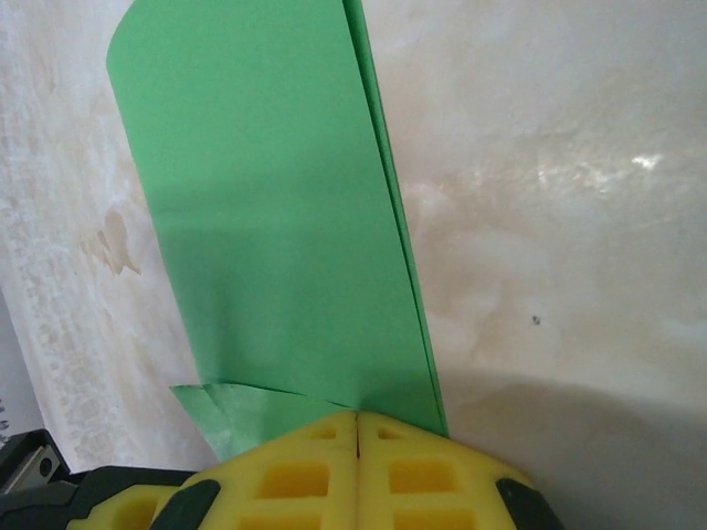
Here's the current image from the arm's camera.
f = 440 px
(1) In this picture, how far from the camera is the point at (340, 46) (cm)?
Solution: 7.1 cm
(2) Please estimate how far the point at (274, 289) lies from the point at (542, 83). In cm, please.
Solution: 7.1 cm
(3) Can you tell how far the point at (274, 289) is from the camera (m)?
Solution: 0.103 m
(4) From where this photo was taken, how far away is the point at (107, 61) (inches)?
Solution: 5.5 in
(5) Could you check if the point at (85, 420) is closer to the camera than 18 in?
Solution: yes
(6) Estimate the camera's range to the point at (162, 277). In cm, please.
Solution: 15.4 cm
